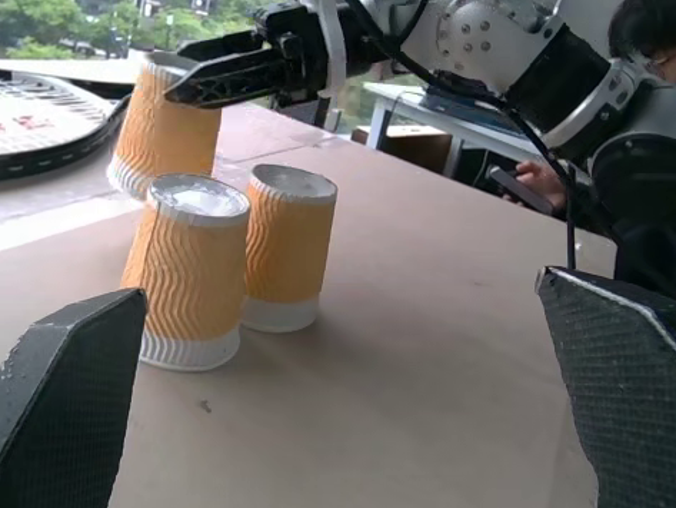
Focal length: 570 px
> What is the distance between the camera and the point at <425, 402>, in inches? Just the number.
12.6
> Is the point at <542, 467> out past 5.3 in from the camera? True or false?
true
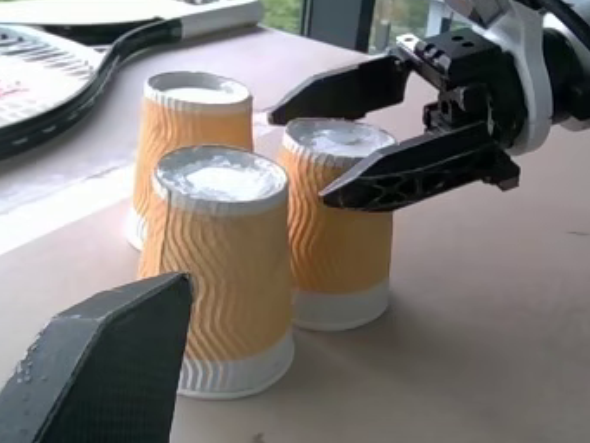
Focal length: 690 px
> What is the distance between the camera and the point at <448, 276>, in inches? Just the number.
15.0
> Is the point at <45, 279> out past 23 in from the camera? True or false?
false
